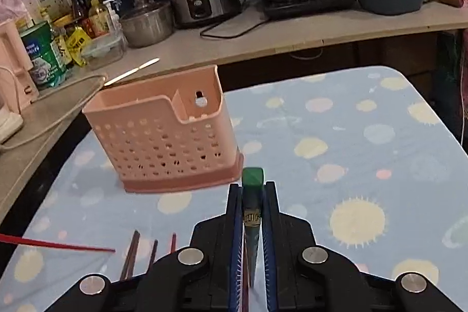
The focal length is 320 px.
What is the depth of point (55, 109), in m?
0.647
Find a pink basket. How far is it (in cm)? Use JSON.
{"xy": [163, 131], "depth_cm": 38.1}
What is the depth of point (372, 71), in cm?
59.9
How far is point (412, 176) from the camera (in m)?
0.351
